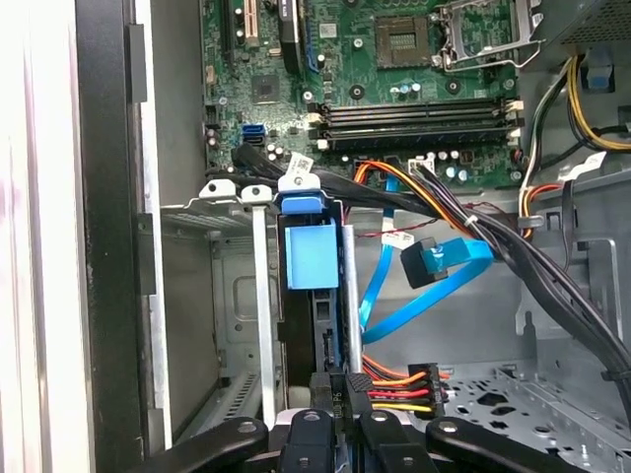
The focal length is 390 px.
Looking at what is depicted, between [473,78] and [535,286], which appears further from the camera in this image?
[473,78]

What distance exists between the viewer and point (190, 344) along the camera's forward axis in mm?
245

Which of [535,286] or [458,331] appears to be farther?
[458,331]

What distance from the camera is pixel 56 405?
12.64 inches

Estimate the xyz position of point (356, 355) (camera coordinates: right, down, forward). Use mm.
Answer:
(19, 50, 171)

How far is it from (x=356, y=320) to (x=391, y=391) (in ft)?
0.112

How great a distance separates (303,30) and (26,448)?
391 millimetres

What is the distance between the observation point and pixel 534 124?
0.972ft

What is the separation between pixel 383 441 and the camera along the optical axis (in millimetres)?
100

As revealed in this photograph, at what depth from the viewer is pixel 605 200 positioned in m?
0.217

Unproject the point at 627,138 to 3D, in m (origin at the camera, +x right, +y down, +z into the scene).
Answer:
(0.250, -0.082, 0.308)

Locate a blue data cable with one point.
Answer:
(434, 260)

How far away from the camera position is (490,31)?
30.2 cm

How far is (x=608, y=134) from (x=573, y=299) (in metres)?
0.183

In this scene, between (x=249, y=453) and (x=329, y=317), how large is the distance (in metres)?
0.073

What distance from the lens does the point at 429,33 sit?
304 mm

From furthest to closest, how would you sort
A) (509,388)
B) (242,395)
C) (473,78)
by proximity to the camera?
(473,78)
(509,388)
(242,395)

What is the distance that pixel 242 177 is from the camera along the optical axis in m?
0.251
